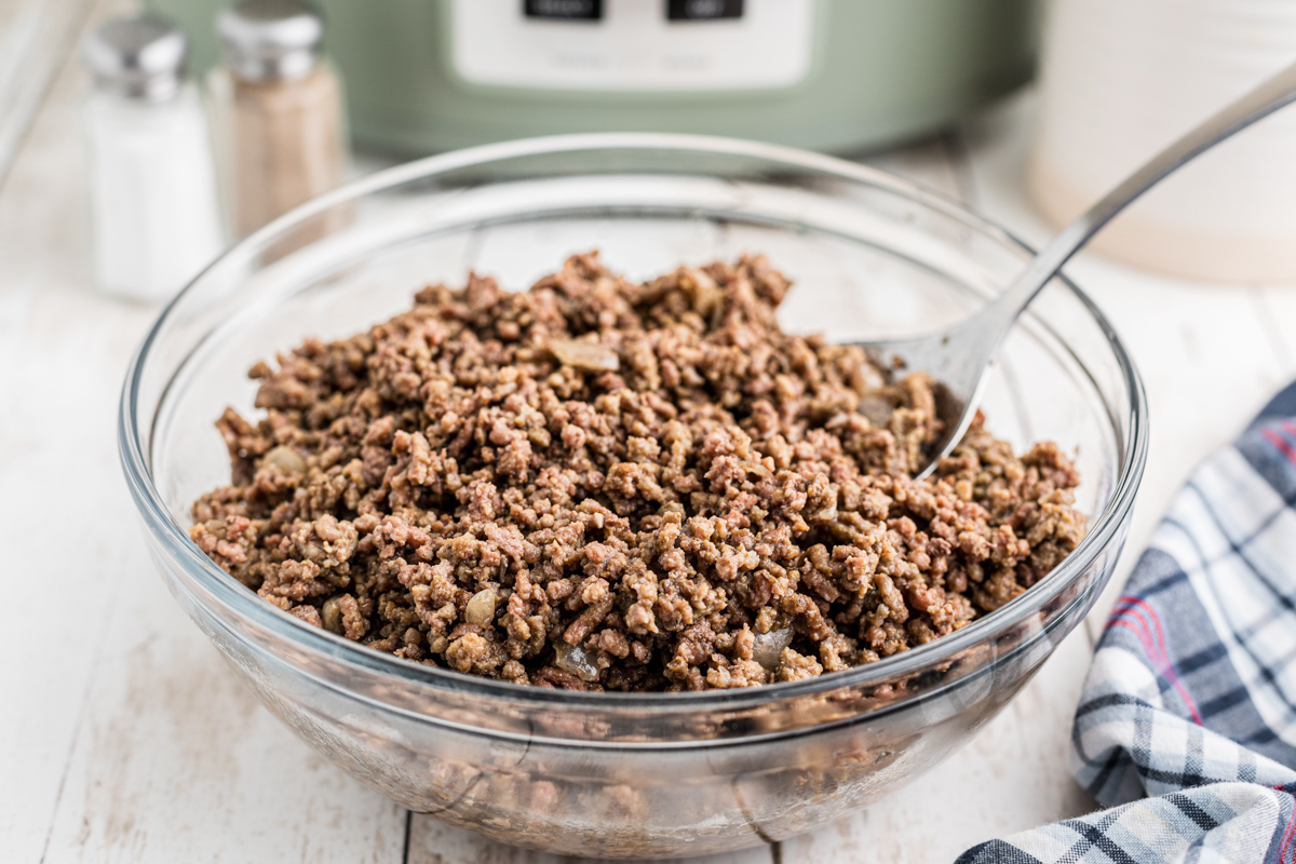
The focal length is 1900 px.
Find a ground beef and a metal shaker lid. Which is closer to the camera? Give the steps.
Ground beef: at (623, 487), depth ~ 42.9 cm
Metal shaker lid: at (136, 57), depth ~ 58.3 cm
Compare the depths: 42.9 < 58.3
Closer: ground beef
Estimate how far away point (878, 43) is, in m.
0.62
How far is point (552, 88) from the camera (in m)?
0.62
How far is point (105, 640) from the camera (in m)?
0.49
